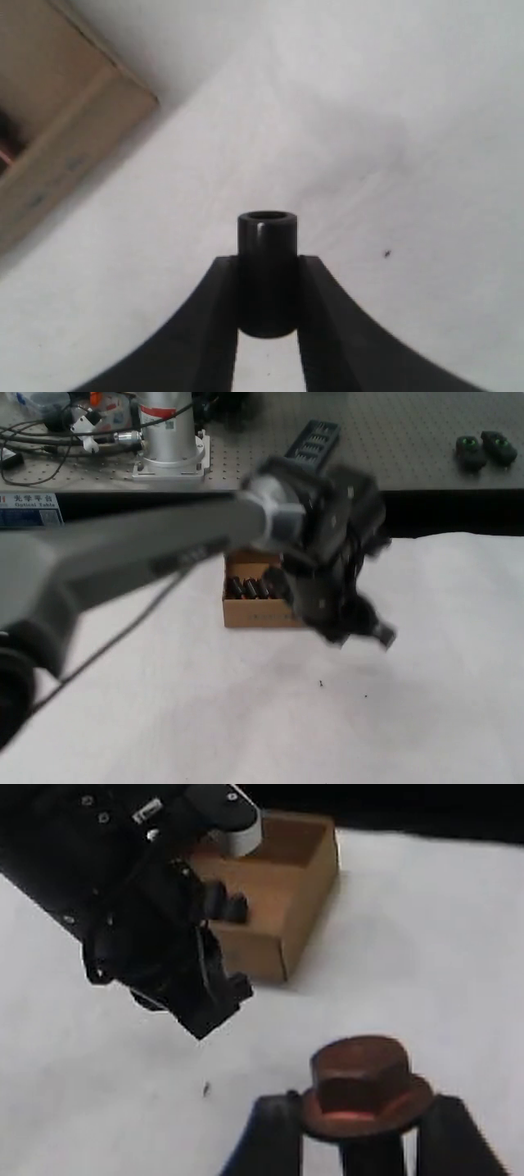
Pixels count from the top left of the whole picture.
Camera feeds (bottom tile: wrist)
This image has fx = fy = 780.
**Question:** Estimate how far from the lens the bolt seen at (368,1087) is.
Options: 11.0 centimeters | 16.7 centimeters | 25.2 centimeters
**Answer:** 11.0 centimeters

**Question:** Depth estimate for pixel (74,1067), please.
Options: 56.6 centimeters | 27.4 centimeters | 13.2 centimeters | 6.4 centimeters
**Answer:** 56.6 centimeters

**Question:** Are the camera and pixel (146,808) separated by more than 20 centimeters?
Options: No | Yes
**Answer:** Yes

**Question:** what is distance of pixel (96,1098) to the camera
Options: 107.4 centimeters | 39.0 centimeters | 54.7 centimeters | 76.6 centimeters
**Answer:** 54.7 centimeters

**Question:** Where along the depth axis is pixel (378,810), counting from the camera?
Options: 76.4 centimeters | 38.4 centimeters
**Answer:** 76.4 centimeters

**Question:** Tell me the distance from the viewpoint to pixel (330,1128).
Options: 11.1 centimeters | 22.1 centimeters
**Answer:** 11.1 centimeters

**Question:** how about pixel (324,1076), is it farther than 20 centimeters from the camera
Options: Yes | No
**Answer:** No

**Question:** depth of pixel (44,857)
Options: 77.6 centimeters | 16.6 centimeters | 35.9 centimeters
**Answer:** 35.9 centimeters

